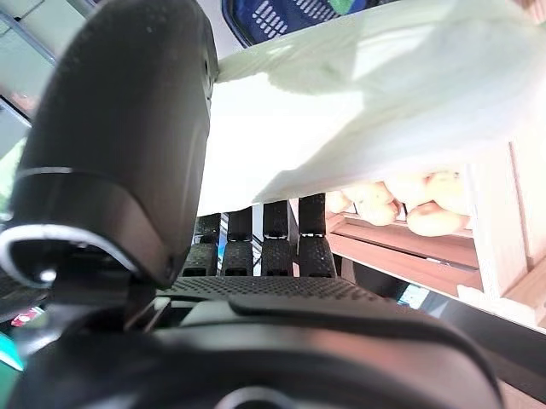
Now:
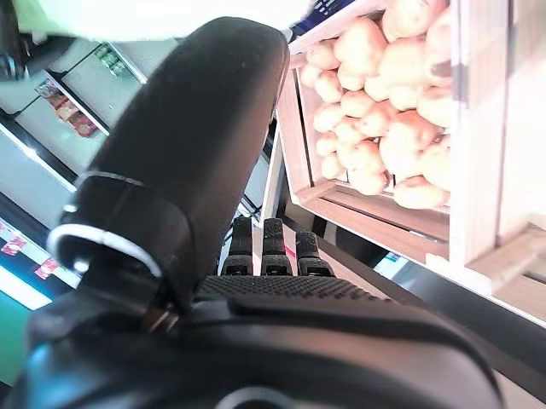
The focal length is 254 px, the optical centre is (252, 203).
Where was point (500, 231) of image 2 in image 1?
[530, 252]
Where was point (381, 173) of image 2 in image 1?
[390, 202]
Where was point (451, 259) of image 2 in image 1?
[486, 289]
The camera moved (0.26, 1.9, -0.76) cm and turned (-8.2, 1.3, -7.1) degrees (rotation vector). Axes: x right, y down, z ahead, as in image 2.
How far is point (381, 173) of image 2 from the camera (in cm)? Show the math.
In image 1: (390, 202)
Lens distortion: small
With the camera's turn undone = (390, 202) rotated by (8.2, -1.3, 7.1) degrees = (385, 182)
Shift in y = 182 - 173 = 9 px, too small to triangulate
Estimated depth: about 52.7 cm
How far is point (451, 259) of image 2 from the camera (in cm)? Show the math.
In image 1: (486, 289)
Lens distortion: small
With the camera's turn undone = (486, 289) rotated by (8.2, -1.3, 7.1) degrees = (456, 275)
Shift in y = 275 - 259 = 16 px
Pixels from centre = 275 - 203 = 72 px
Depth = (focal length * move down - pixels from centre * move ahead) / shift = (254 * 1.9 - 72 * (-0.76)) / 16 = (482.6 - (-54.72)) / 16 = 537.32 / 16 = 33.6 cm
